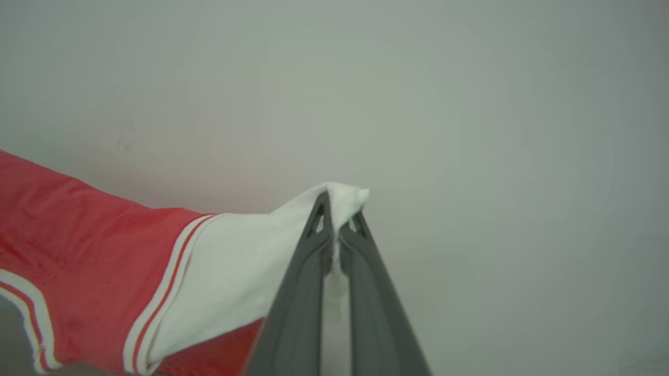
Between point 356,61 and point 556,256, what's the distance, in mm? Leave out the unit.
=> 312
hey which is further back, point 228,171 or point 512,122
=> point 228,171
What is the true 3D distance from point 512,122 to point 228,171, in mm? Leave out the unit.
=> 304
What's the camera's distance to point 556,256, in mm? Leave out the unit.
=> 286
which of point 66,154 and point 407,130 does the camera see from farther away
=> point 66,154
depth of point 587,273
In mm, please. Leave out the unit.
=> 290
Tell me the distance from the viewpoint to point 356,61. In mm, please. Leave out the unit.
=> 253
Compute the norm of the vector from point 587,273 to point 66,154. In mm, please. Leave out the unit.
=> 664
